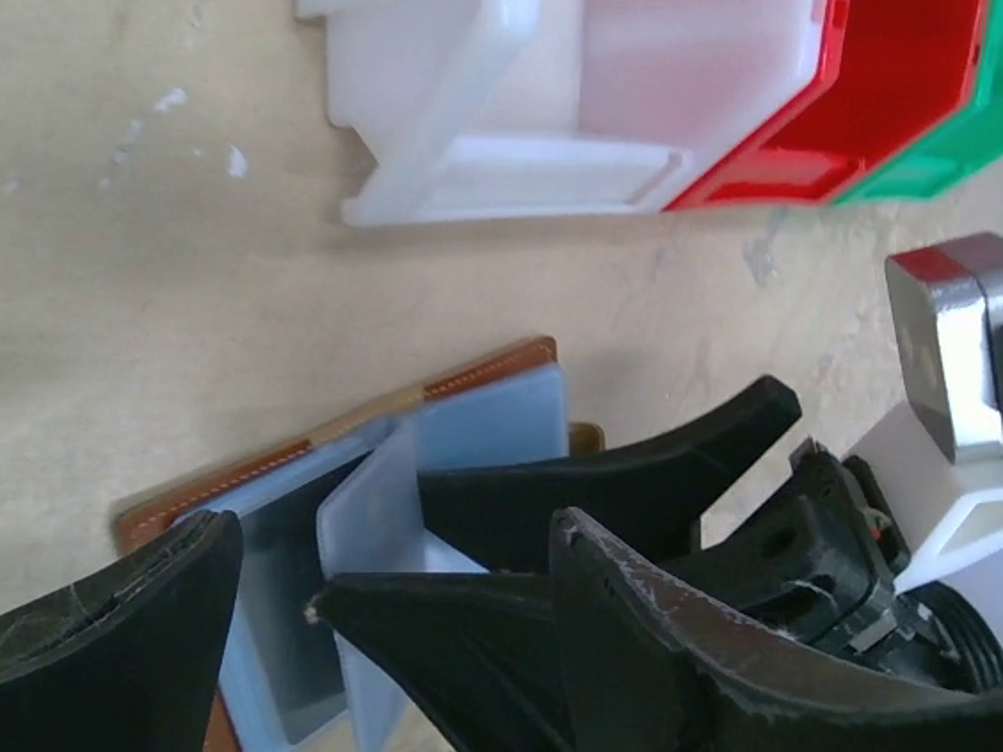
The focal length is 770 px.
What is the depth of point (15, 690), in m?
0.067
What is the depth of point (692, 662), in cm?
7.5
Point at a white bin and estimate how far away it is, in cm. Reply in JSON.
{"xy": [553, 86], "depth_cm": 25.3}
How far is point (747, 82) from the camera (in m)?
0.213
